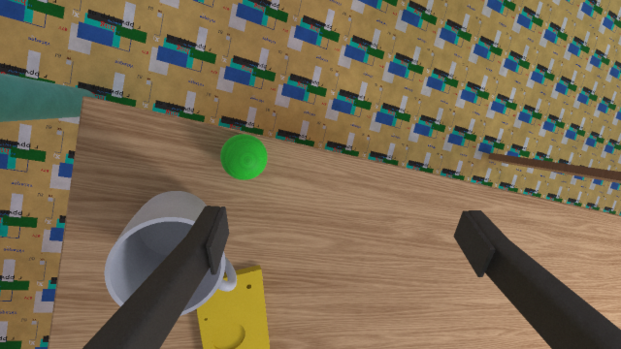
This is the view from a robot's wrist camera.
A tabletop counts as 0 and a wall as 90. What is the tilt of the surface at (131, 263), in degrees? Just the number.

87

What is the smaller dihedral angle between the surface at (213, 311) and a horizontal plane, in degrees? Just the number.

0

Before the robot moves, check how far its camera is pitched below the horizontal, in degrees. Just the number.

66

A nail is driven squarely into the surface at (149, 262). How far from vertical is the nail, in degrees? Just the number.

85

